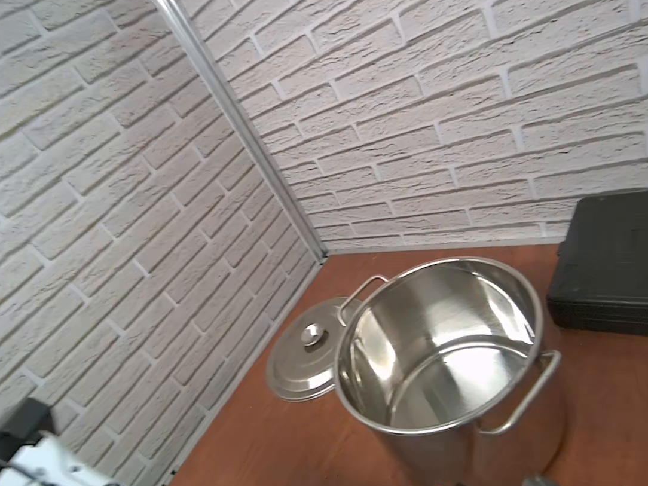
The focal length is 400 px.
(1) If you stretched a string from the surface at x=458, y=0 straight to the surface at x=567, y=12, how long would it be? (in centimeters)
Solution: Roughly 15.0 cm in a straight line.
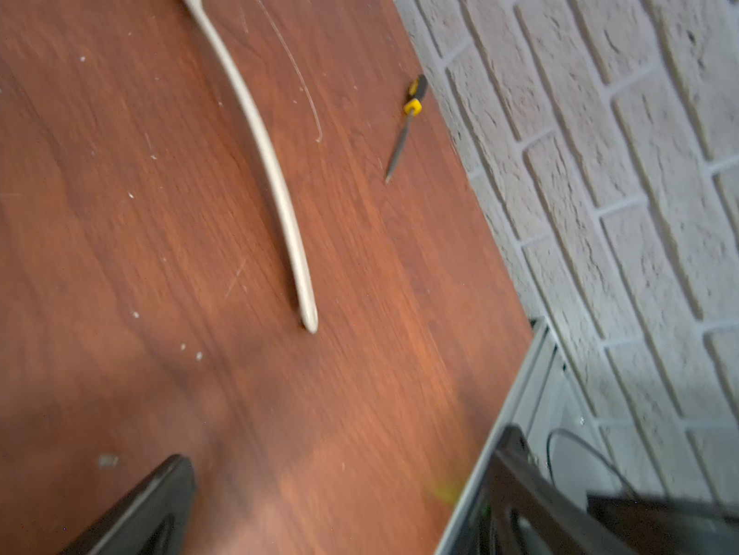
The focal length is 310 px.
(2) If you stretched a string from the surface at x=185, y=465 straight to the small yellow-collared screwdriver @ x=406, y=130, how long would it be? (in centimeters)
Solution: Roughly 30.3 cm in a straight line.
